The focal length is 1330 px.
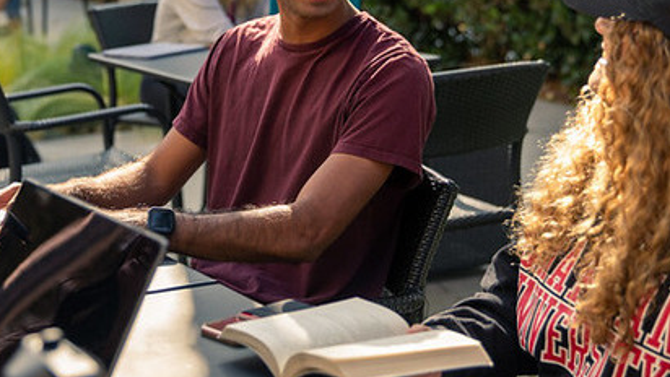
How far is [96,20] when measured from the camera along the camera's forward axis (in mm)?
6102

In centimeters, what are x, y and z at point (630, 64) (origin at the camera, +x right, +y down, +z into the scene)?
(48, -20, 216)

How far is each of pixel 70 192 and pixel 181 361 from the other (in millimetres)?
1157

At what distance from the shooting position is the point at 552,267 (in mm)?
2343

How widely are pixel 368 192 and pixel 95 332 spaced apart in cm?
115

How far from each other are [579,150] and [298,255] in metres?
0.69

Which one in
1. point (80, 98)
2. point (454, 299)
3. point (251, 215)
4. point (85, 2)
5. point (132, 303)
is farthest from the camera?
point (85, 2)

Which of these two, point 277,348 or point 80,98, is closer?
point 277,348

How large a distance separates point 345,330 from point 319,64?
1.19m

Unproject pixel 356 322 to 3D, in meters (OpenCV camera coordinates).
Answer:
(0.03, 0.21, 2.04)

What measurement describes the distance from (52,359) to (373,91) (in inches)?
71.9

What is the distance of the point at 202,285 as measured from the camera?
252cm

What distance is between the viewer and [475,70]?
157 inches

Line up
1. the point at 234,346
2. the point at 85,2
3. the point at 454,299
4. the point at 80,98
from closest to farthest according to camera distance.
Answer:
the point at 234,346, the point at 454,299, the point at 80,98, the point at 85,2

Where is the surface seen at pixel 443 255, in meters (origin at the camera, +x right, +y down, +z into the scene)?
(0.35, 0.22, 4.31)

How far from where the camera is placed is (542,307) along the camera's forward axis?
92.2 inches

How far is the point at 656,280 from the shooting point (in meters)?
2.09

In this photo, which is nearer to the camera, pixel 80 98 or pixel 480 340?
pixel 480 340

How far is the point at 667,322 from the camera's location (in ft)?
6.82

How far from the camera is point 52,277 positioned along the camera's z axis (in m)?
1.90

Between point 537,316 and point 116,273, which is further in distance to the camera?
point 537,316

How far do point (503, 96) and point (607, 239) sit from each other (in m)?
2.02

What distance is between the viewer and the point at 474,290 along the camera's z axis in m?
4.72
